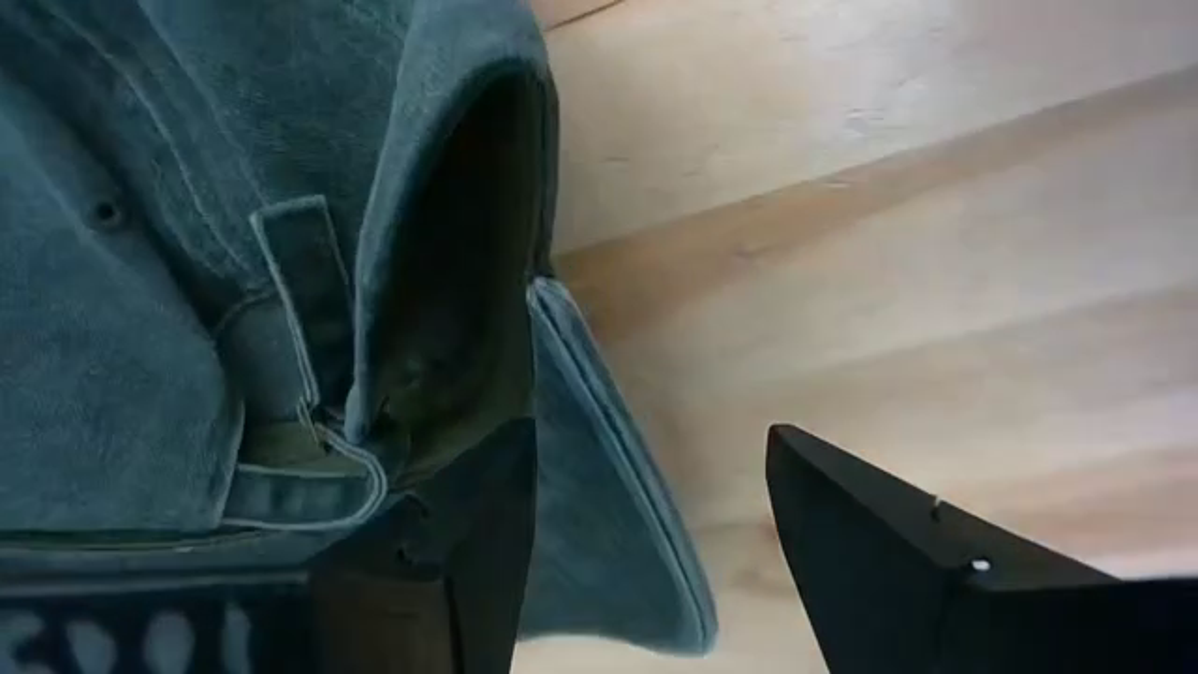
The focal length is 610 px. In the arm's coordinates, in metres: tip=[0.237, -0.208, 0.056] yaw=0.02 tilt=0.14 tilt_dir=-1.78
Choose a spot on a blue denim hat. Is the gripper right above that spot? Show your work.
Blue denim hat: pixel (281, 158)
Going straight down, the gripper lands at: (651, 336)
Error right in the picture: about -0.079 m
Error up in the picture: about 0.045 m
Picture right, in the arm's axes = (cos(yaw), sin(yaw)) = (cos(0.02), sin(0.02)) = (1.000, 0.020)
Picture up, in the arm's axes = (-sin(yaw), cos(yaw)) = (-0.020, 1.000)
Move = error right * picture right + error up * picture up = -0.079 * (1.000, 0.020) + 0.045 * (-0.020, 1.000) = (-0.080, 0.043) m
New position = tip + move = (0.237, -0.208) + (-0.080, 0.043) = (0.157, -0.165) m
Length of the move = sqrt((-0.080)^2 + 0.043^2) = 0.091 m
Lined up (within 0.02 m)? 0.091 >= 0.02, so no
